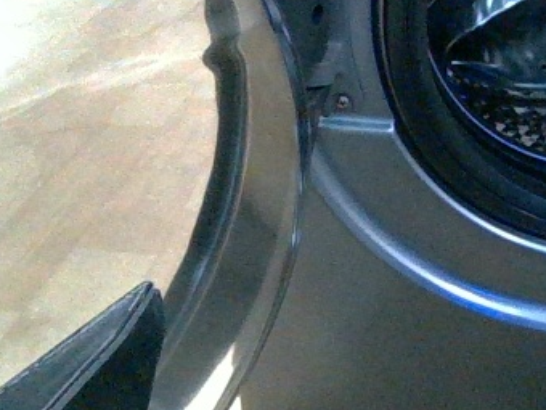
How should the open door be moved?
Hold it by its outer edge and swing it gently on its hinge, without forcing it.
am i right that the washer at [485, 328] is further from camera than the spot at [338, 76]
Yes.
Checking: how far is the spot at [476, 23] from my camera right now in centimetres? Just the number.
81.6
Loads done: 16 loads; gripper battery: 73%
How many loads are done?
16 loads
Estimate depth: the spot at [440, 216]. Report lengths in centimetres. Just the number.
48.8
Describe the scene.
A grey front-loading washing machine fills the right side, with its round door open and part of the drum visible. The curved edge of the door runs down the middle. A light brown, wood-look floor shows on the left, and a dark gripper part pokes in at the lower left.
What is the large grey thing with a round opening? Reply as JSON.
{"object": "front-loading washing machine"}
